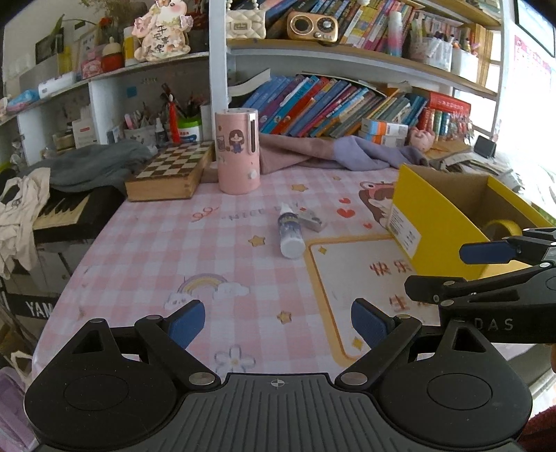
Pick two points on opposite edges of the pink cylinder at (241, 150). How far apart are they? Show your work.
Physical size ≈ 8.2 cm
Opposite edges: (216, 152), (259, 150)
Size in the image = √((259 - 216)² + (152 - 150)²) = 43 px
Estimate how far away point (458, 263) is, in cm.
25.1
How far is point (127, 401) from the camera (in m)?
0.05
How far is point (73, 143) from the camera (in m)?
0.70
